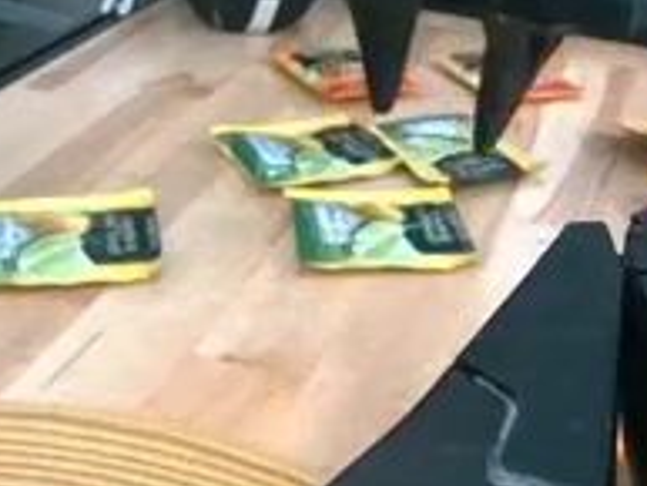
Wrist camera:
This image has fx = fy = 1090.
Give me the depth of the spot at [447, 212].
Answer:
It's 49.6 centimeters away.
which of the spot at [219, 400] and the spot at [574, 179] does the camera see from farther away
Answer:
The spot at [574, 179], I'd say.
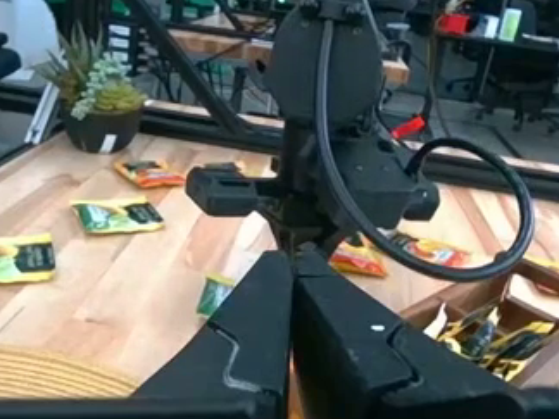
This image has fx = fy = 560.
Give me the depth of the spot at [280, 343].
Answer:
It's 7.1 centimeters away.
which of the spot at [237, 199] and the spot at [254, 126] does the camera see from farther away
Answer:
The spot at [254, 126], I'd say.
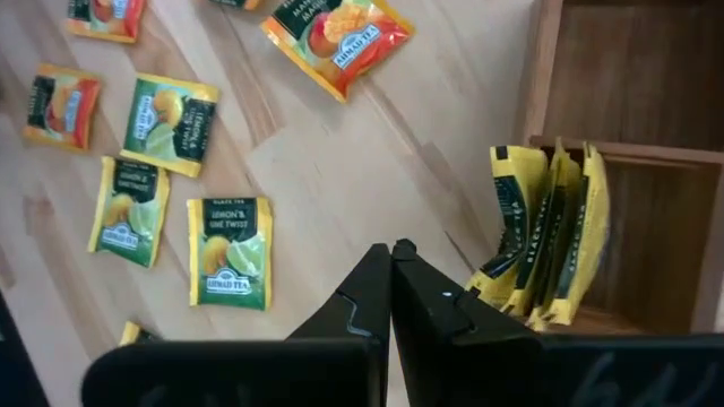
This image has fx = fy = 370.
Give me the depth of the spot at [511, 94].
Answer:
It's 20.3 centimeters away.
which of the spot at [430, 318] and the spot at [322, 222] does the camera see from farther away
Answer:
The spot at [322, 222], I'd say.
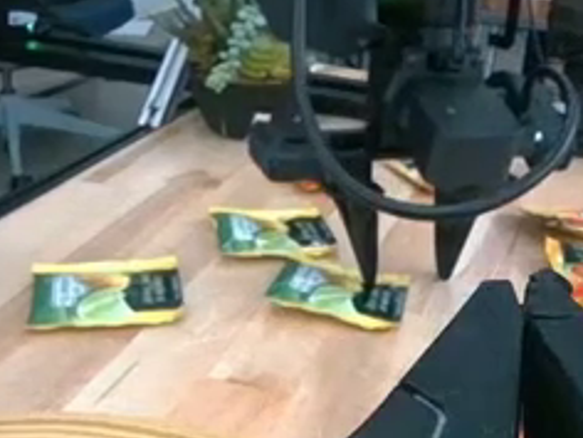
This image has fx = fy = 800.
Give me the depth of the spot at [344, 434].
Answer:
It's 36.3 centimeters away.
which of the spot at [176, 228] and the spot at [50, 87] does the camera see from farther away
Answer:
The spot at [50, 87], I'd say.
